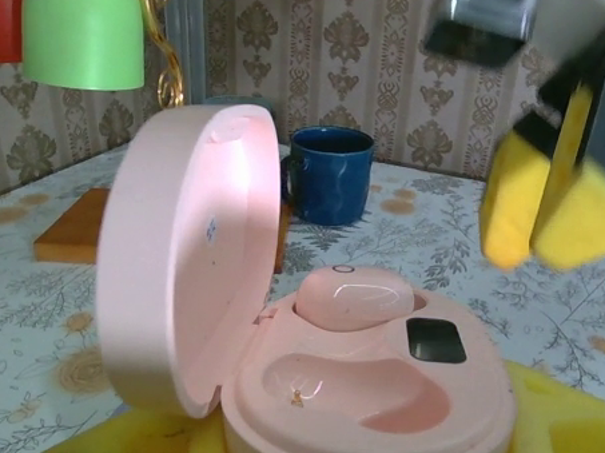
For a person facing the camera, which one is on their right, the seated earbud at x=338, y=298 or the lid at x=172, y=290? the lid
Pushing the lid at x=172, y=290 away from the seated earbud at x=338, y=298: left or right, camera view? left
Flicking between left and right images of a stereo camera here, which would appear to jump less: the seated earbud at x=338, y=298 or the lid at x=172, y=290? the seated earbud
